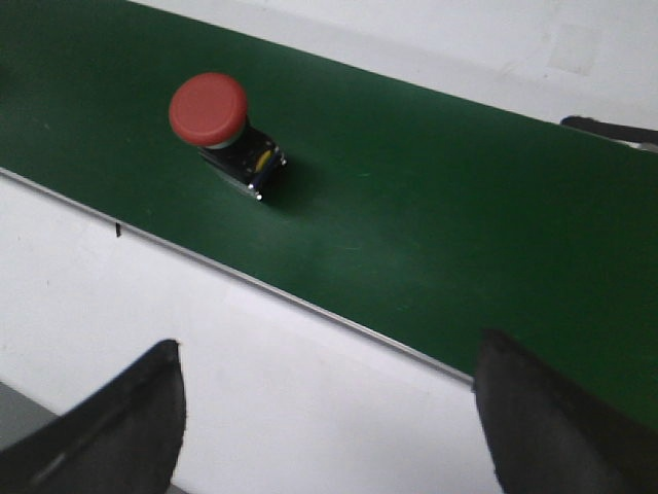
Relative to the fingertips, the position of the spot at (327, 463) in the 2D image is lower.
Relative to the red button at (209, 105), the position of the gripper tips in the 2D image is lower.
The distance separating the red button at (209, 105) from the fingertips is 5.7 in.
